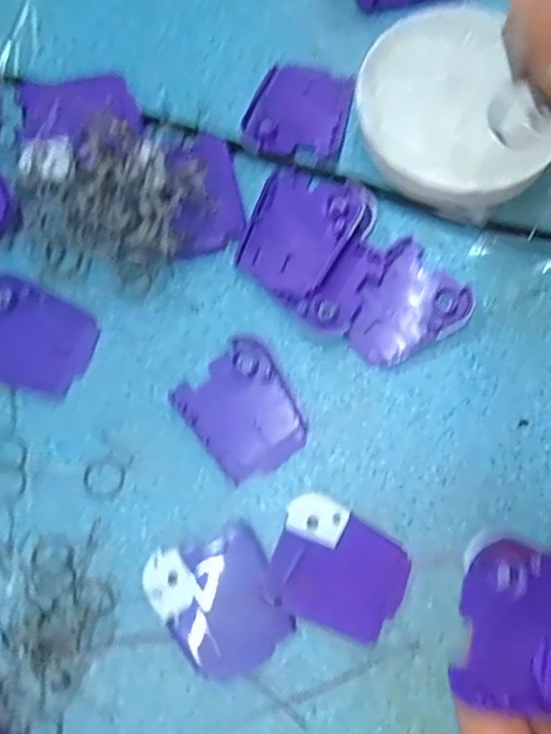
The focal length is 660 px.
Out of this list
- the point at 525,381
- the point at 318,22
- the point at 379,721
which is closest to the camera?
the point at 379,721

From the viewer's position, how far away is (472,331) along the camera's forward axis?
32.2 centimetres

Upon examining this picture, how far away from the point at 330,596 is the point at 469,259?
17.9 centimetres

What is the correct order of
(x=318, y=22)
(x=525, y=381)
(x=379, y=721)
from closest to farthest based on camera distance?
(x=379, y=721) → (x=525, y=381) → (x=318, y=22)

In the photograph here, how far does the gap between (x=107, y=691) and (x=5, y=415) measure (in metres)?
0.136

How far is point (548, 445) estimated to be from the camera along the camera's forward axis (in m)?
0.304

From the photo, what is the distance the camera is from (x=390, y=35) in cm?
34.5

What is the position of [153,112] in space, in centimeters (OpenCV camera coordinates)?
(-6.2, -13.6, 37.1)

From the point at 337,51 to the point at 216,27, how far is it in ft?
0.230

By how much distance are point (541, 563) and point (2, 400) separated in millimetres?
257

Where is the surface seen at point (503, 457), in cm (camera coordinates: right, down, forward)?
(11.1, 4.4, 30.5)

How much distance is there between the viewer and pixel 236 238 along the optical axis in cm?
34.1

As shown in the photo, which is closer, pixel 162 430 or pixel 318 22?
pixel 162 430

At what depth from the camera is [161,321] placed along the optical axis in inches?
13.39

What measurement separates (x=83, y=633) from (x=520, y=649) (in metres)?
0.191

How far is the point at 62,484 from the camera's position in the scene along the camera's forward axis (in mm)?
320

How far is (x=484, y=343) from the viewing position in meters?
0.321

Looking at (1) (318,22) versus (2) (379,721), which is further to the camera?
(1) (318,22)

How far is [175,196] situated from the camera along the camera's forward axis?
1.053 ft

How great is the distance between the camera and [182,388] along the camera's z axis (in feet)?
1.064

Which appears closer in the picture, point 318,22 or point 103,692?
point 103,692

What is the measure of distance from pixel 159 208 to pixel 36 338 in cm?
9.0

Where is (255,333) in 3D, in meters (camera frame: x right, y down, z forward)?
(-0.008, -0.016, 0.333)
